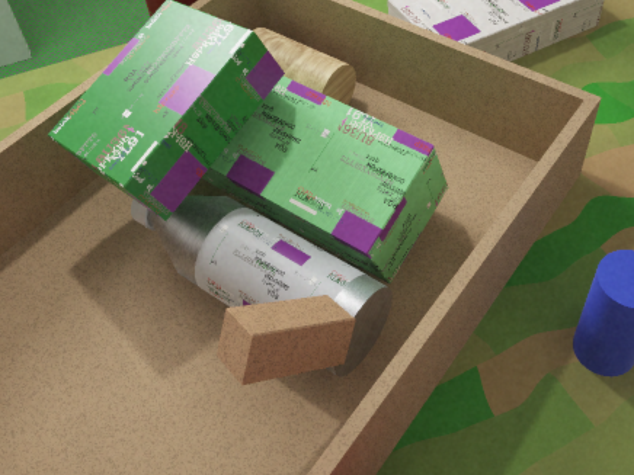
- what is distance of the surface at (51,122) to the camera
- approximately 50 cm
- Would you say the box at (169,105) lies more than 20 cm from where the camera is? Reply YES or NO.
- YES
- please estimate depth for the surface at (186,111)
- approximately 42 cm
